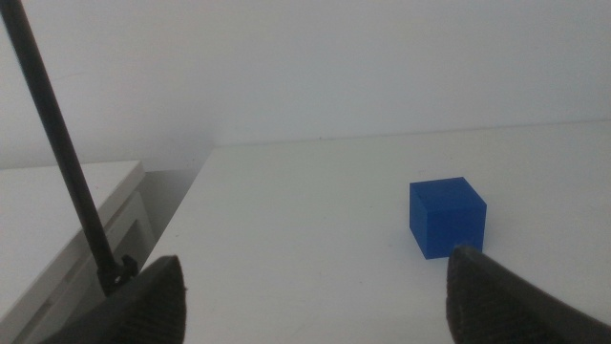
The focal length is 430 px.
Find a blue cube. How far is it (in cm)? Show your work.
Pixel: (448, 217)
Edges: (410, 222), (485, 213)
Span in pixels = √((485 − 410)² + (222 − 213)²) = 76 px
True span ≈ 6.8 cm
Distance from the camera = focal length × true span / span in pixels = 430 × 6.8 / 76 = 38.5 cm
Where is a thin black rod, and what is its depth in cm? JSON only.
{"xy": [62, 154], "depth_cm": 43.1}
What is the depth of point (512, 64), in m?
0.580
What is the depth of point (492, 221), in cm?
42.6
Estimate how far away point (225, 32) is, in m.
0.582
